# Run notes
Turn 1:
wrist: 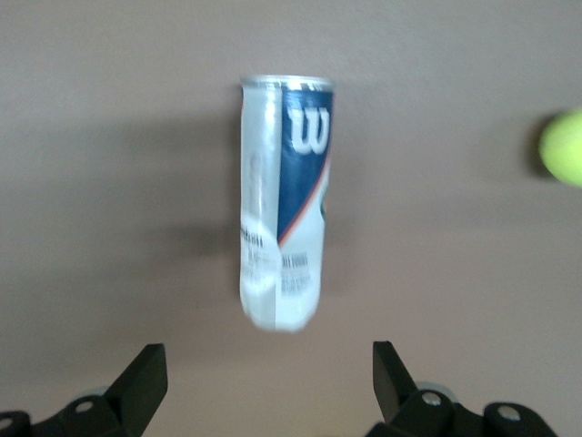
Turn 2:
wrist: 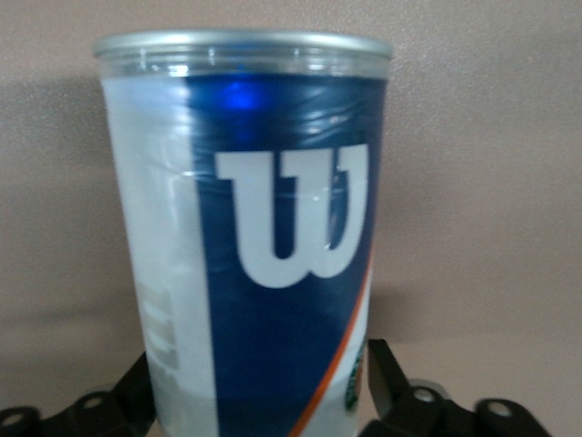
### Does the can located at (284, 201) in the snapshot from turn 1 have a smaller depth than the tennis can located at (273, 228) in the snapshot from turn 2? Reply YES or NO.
NO

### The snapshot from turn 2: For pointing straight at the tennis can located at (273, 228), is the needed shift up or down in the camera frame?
up

